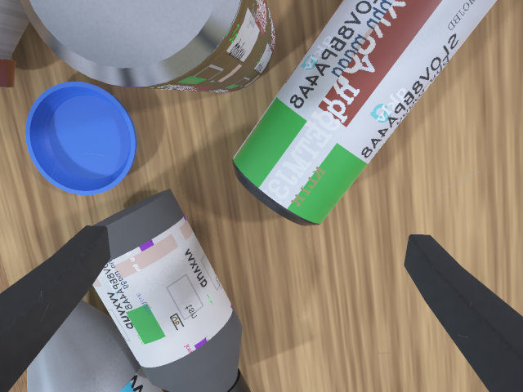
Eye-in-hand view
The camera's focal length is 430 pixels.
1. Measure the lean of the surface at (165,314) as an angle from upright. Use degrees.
72 deg
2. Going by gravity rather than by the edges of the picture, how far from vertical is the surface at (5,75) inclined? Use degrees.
8 deg
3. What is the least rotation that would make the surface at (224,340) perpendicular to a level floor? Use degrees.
33 deg
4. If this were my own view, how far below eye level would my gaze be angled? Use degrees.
76 deg
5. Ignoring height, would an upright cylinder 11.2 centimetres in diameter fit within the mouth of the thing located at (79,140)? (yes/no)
no
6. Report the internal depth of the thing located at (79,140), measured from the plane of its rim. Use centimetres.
1.0 centimetres
